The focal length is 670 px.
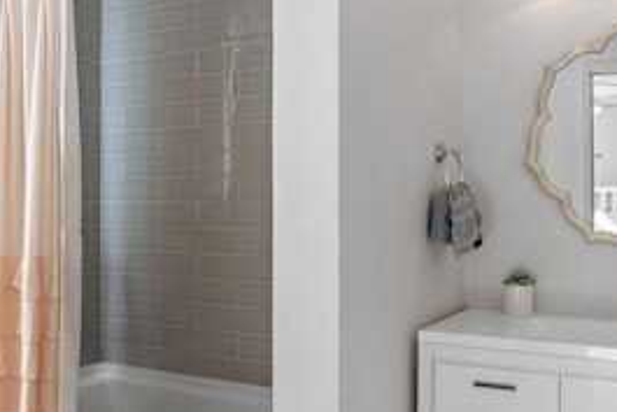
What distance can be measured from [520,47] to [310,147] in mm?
1040

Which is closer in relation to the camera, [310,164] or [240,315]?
[310,164]

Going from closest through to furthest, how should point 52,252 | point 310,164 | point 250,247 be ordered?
point 310,164, point 52,252, point 250,247

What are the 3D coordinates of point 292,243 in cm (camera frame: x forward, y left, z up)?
(157, 3, -9)

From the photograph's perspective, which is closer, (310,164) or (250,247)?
(310,164)

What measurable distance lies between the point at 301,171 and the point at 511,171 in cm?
96

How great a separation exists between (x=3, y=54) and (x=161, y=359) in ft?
5.16

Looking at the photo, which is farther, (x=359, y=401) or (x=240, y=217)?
(x=240, y=217)

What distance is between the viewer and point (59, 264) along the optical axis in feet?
6.63

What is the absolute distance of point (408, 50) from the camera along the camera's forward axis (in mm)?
1891

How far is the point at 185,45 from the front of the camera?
3.03 meters

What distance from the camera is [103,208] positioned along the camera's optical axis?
3309 mm

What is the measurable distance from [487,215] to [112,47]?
78.8 inches

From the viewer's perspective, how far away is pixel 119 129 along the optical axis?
10.6 feet

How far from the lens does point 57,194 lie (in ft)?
6.62

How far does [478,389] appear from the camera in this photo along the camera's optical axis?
1.75 m

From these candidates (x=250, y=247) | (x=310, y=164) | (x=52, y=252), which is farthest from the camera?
(x=250, y=247)

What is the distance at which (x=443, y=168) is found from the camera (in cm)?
215

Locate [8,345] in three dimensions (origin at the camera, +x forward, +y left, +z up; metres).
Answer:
(2.00, 0.87, -0.41)

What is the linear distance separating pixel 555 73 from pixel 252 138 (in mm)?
1266

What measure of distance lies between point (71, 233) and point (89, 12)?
1595 mm

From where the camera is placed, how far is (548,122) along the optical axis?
2.15 metres

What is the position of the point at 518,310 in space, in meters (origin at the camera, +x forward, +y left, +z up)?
(2.07, -0.67, -0.33)
